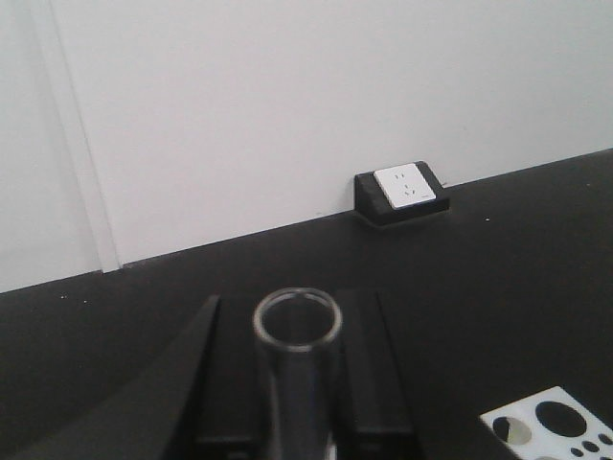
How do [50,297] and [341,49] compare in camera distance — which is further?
[341,49]

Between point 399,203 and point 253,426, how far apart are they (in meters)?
0.76

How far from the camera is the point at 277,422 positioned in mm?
90

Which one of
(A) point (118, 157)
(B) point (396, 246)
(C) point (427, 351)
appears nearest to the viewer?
(C) point (427, 351)

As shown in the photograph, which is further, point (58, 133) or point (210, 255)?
point (210, 255)

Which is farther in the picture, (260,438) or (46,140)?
(46,140)

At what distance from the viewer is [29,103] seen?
0.62m

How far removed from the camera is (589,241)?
2.323ft

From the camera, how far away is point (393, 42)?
0.79 meters

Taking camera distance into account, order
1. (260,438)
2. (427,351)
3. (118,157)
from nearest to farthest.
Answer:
(260,438)
(427,351)
(118,157)

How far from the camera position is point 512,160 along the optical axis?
3.209 ft

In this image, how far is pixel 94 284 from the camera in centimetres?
69.7

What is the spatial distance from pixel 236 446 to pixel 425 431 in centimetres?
2.9

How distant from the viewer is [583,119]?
1011 millimetres

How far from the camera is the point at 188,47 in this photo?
67.4 centimetres

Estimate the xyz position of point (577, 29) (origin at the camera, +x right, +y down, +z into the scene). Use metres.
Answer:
(0.538, -0.348, 0.921)

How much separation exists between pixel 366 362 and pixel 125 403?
1.71 inches

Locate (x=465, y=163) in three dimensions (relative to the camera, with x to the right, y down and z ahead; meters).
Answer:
(0.330, -0.091, 0.936)

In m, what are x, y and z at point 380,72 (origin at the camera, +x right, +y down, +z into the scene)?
(0.140, -0.231, 0.798)

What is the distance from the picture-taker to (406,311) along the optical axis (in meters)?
0.59

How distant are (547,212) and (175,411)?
85.6 centimetres

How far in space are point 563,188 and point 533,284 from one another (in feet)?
1.17

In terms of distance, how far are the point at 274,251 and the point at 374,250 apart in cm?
15.5
